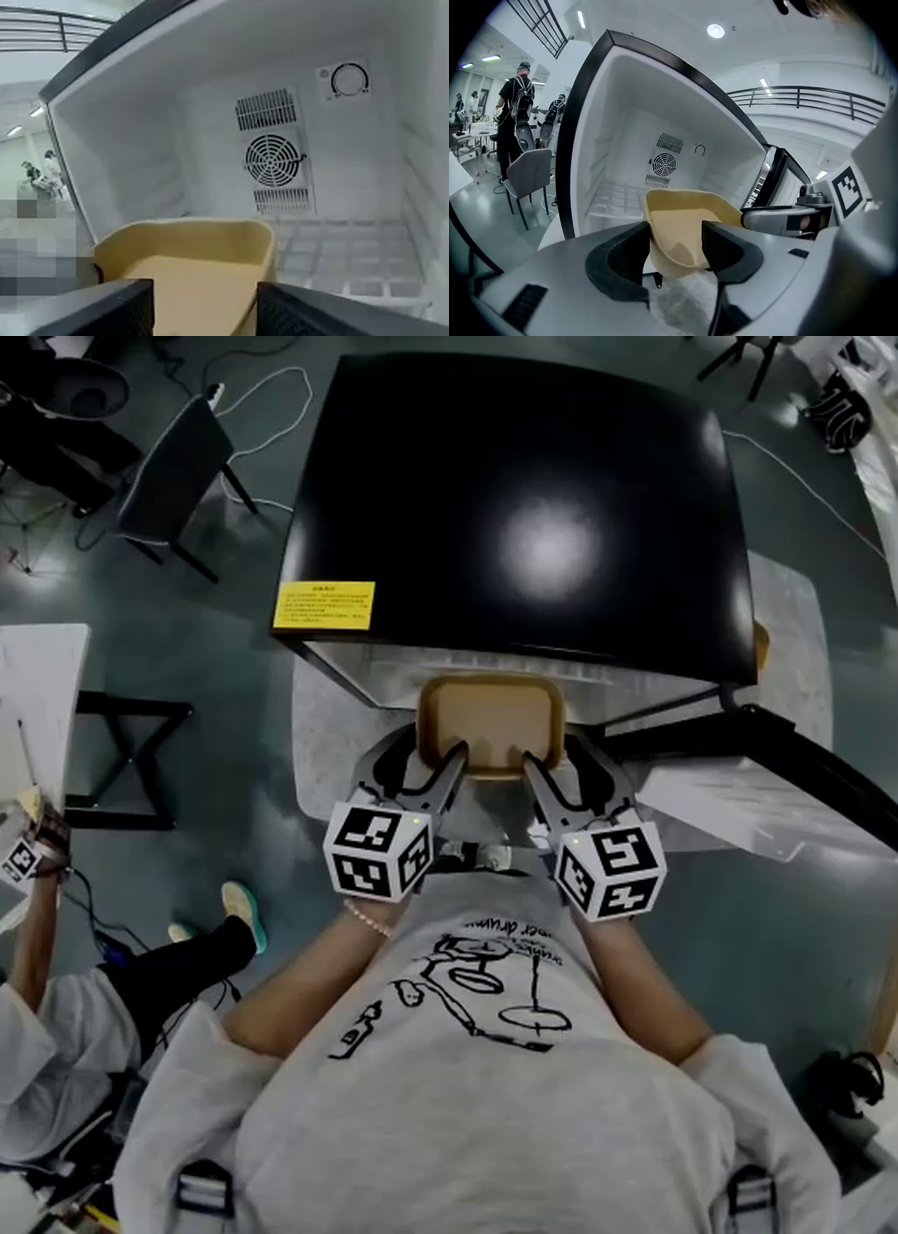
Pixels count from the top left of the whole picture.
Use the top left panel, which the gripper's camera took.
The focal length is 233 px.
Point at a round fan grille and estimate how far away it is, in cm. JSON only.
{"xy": [278, 157], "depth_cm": 32.6}
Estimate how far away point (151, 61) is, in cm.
19.2
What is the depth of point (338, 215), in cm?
31.3
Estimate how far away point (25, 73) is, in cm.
298.2
